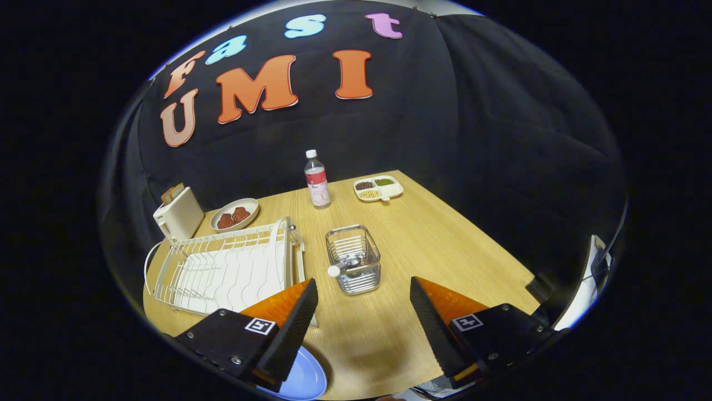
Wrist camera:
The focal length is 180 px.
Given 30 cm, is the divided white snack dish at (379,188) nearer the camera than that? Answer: no
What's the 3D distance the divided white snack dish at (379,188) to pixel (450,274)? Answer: ~37.9 cm
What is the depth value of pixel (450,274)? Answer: ~29.7 cm
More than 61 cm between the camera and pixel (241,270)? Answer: no
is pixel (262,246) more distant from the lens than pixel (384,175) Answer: no
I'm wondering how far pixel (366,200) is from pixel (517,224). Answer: ~64.1 cm
